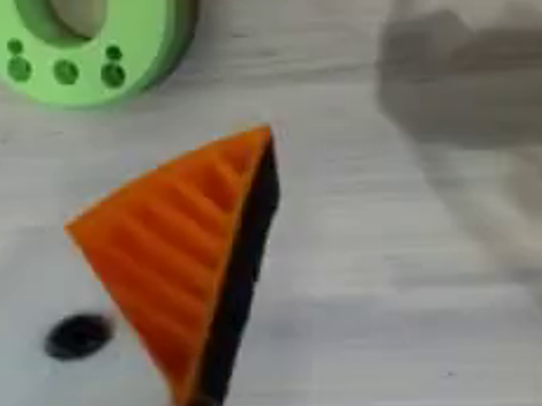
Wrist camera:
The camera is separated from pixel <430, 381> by 15 inches.
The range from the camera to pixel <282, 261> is 15 inches.
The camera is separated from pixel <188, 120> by 15 inches.
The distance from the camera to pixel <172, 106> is 15 inches.
